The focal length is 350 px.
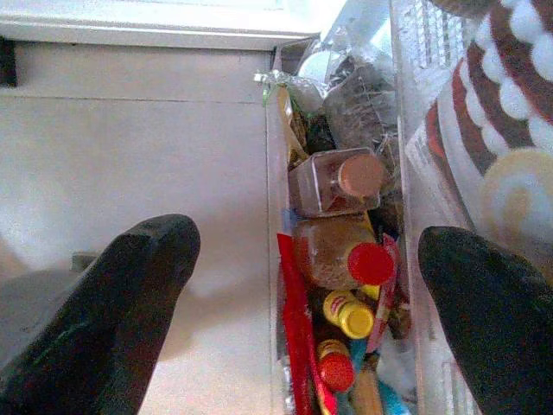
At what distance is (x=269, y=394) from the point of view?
638 millimetres

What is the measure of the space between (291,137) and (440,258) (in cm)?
37.8

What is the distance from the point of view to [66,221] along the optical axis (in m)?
0.597

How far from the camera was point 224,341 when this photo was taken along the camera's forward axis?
2.073 ft

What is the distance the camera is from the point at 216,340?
2.068ft

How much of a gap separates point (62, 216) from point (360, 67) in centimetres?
53.3

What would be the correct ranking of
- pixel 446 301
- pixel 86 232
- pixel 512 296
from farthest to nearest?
pixel 86 232 > pixel 446 301 > pixel 512 296

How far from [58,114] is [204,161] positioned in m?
0.257

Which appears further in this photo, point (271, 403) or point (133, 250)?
point (271, 403)

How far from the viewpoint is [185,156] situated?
63.4 centimetres

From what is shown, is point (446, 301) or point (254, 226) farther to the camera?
point (254, 226)

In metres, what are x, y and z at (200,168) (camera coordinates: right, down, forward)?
(-0.139, -0.065, 0.638)

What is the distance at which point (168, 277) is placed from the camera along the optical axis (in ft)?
0.267

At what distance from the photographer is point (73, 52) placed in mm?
603

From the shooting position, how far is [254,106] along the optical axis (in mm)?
655

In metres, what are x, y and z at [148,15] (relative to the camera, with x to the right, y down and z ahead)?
(-0.203, -0.298, 0.550)

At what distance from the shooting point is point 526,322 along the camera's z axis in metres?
0.062

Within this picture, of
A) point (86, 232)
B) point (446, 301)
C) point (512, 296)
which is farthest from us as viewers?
point (86, 232)

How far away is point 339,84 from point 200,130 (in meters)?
0.280

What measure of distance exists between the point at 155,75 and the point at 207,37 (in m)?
0.115

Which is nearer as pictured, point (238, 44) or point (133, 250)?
point (133, 250)

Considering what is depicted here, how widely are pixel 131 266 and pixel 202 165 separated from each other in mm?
587

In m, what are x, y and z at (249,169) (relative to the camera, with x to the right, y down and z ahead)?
(-0.051, -0.064, 0.652)
